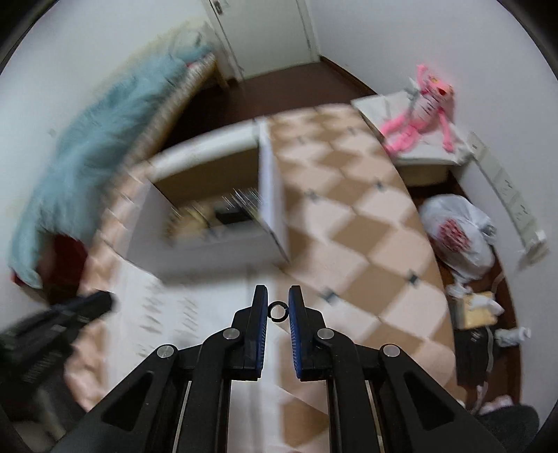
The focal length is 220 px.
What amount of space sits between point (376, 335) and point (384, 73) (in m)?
1.234

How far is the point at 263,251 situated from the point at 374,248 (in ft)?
0.359

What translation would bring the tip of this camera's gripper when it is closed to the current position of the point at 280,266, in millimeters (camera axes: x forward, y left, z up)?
(89, -2, 7)

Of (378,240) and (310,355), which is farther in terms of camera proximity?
(378,240)

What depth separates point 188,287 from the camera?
0.765 ft

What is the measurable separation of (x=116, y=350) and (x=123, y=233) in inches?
8.27

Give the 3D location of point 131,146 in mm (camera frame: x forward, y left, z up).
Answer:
(541, 479, 299)

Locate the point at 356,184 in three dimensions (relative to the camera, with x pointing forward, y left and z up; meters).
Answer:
(0.244, -0.097, 0.064)

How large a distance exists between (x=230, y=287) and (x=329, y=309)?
0.104 m

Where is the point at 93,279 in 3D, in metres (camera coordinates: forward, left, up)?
(0.291, 0.346, -0.080)

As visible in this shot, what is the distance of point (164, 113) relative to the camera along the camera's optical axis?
2.373ft

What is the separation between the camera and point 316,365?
0.204ft

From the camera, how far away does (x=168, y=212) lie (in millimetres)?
291

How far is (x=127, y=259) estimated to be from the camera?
20.0cm

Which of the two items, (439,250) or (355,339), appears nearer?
(355,339)

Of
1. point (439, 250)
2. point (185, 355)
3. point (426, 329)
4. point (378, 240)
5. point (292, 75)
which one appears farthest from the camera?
point (292, 75)

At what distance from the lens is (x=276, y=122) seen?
36.1 cm

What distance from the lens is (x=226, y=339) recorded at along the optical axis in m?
0.070

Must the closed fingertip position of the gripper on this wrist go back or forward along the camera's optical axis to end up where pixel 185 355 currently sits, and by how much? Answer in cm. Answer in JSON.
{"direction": "back", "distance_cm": 6.6}

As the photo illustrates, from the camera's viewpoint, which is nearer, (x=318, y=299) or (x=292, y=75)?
(x=318, y=299)

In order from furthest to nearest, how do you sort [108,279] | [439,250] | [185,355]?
[439,250] > [108,279] > [185,355]

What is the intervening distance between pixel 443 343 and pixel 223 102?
206.0 cm

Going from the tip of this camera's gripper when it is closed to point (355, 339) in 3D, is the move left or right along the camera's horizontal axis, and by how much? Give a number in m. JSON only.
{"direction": "right", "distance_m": 0.067}

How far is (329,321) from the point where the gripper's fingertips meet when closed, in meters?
0.077

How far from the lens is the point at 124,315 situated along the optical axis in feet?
0.771

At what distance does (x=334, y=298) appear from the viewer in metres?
0.188

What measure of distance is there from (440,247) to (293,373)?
1.848ft
